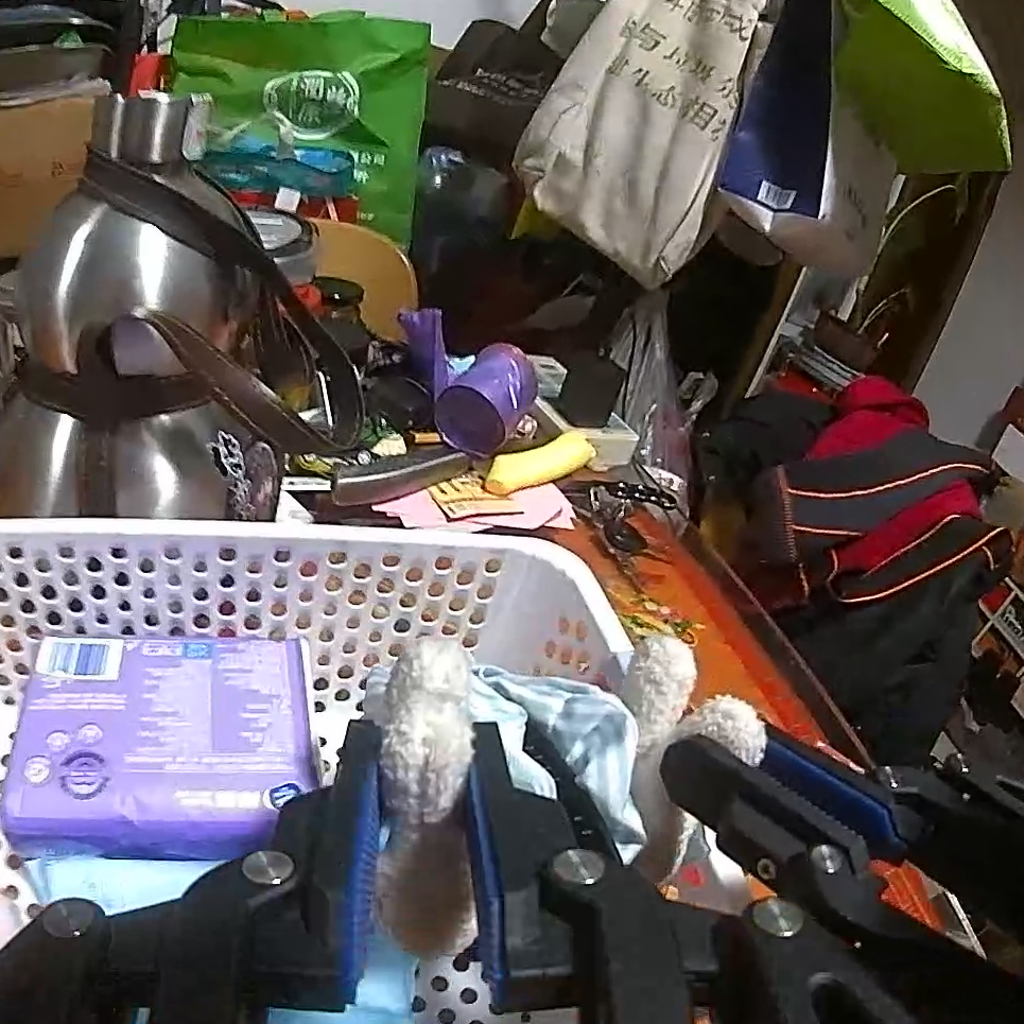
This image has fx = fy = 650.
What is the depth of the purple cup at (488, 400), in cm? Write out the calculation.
Physical span ≈ 6.3 cm
Edges: (455, 376), (518, 422)
Span in pixels = √((518 − 455)² + (422 − 376)²) = 78 px
Depth = focal length × physical span ÷ span in pixels = 650 × 6.3 ÷ 78 = 52.5 cm
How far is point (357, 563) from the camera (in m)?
0.275
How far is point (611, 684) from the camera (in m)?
0.243
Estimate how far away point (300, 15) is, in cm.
64.2
